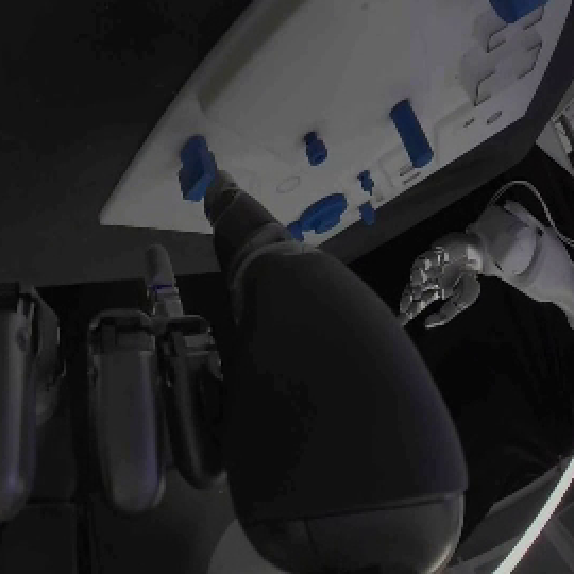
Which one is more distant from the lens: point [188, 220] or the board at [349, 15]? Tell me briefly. The more distant is point [188, 220].
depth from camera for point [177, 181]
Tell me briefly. It's about 18.6 cm away.
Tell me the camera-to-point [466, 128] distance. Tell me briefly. Close to 28.0 cm.
